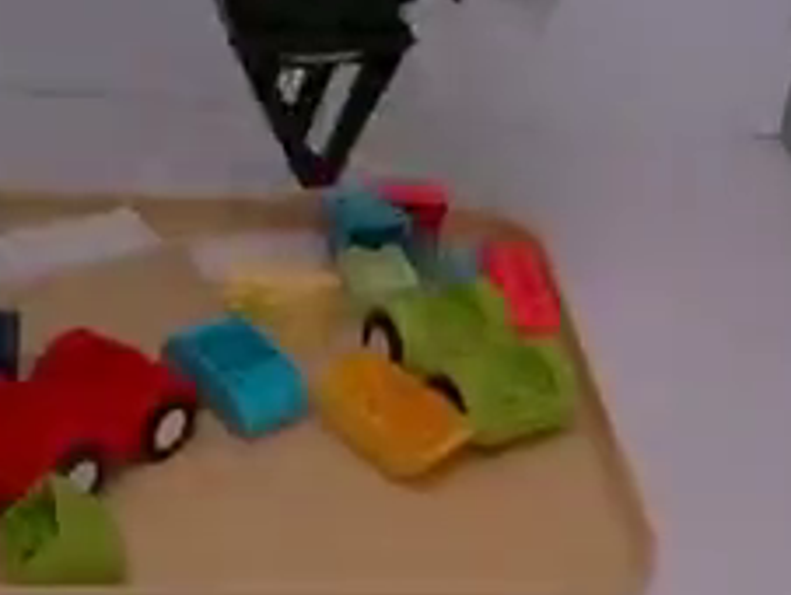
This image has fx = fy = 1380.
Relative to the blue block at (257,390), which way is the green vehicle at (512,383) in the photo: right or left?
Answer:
right
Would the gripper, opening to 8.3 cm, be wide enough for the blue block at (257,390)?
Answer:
yes
